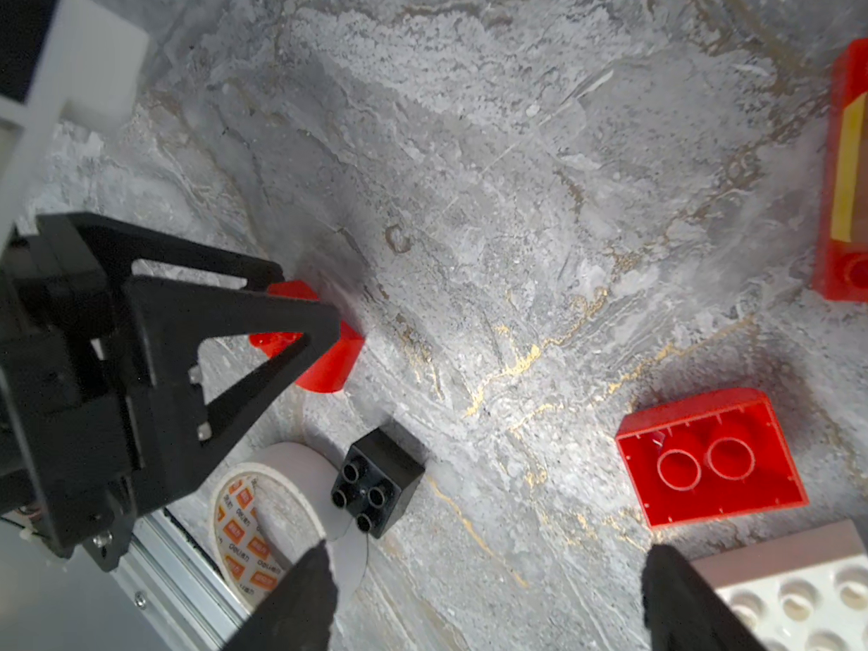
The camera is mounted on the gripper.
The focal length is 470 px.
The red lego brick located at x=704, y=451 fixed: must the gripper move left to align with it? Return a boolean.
False
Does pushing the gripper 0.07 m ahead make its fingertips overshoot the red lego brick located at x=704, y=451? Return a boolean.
True
